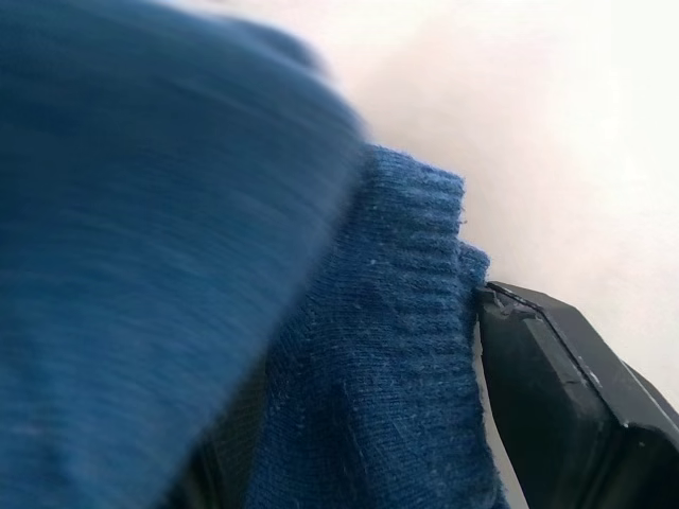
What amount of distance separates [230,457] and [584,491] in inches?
2.09

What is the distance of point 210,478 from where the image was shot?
62mm

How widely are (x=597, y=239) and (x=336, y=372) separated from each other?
76 mm

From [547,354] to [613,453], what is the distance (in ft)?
0.052

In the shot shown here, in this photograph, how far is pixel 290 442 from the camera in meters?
0.085

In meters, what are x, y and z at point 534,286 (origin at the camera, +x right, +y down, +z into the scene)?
(0.049, 0.008, 0.101)

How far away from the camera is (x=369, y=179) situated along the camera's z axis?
3.69 inches

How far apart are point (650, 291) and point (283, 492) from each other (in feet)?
0.319

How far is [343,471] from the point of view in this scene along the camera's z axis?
79 mm

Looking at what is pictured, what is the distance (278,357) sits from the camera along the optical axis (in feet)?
0.290

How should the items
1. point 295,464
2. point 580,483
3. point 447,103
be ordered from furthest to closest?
1. point 447,103
2. point 295,464
3. point 580,483

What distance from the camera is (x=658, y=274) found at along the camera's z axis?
0.102m

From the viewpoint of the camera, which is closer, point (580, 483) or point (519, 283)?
point (580, 483)

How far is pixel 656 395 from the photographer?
0.059m

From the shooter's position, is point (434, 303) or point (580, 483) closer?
point (580, 483)

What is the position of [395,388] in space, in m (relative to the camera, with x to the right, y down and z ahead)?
(0.012, 0.027, 0.083)

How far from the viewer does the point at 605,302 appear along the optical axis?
100 mm

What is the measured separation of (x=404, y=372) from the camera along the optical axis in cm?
8.5

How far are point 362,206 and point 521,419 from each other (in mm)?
52

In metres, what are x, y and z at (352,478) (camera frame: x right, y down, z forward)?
(0.004, 0.042, 0.077)

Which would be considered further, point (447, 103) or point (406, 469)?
point (447, 103)

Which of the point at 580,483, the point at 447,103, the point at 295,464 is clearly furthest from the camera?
the point at 447,103
